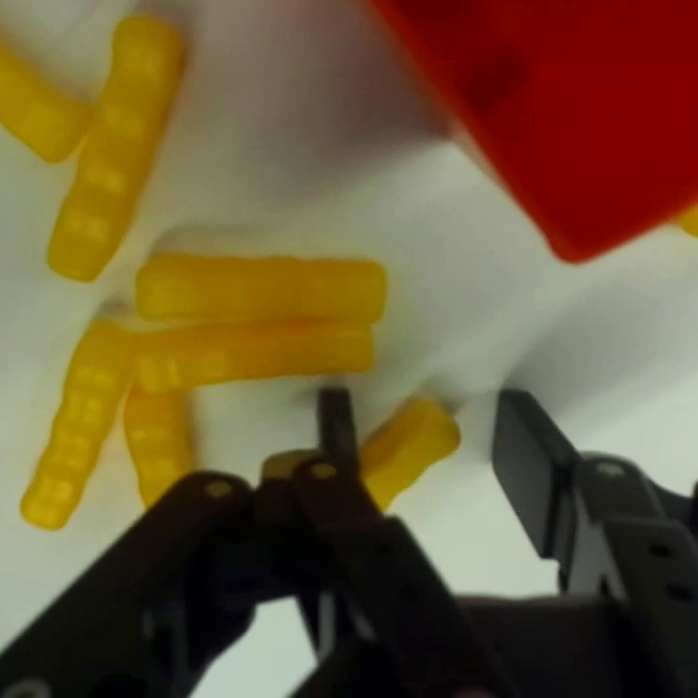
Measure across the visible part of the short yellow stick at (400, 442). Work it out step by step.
Physical size ≈ 1.5 cm
Opposite edges: (384, 423), (425, 471)
Apparent size = √((425 − 384)² + (471 − 423)²) = 63 px
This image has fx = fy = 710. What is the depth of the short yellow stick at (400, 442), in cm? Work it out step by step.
Distance from the camera = focal length × physical size / apparent size = 710 × 1.5 / 63 = 16.9 cm
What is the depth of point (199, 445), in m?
0.173
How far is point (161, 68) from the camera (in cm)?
13.2
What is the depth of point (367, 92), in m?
0.143
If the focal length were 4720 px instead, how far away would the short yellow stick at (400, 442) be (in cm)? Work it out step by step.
Distance from the camera = focal length × physical size / apparent size = 4720 × 1.5 / 63 = 112.4 cm
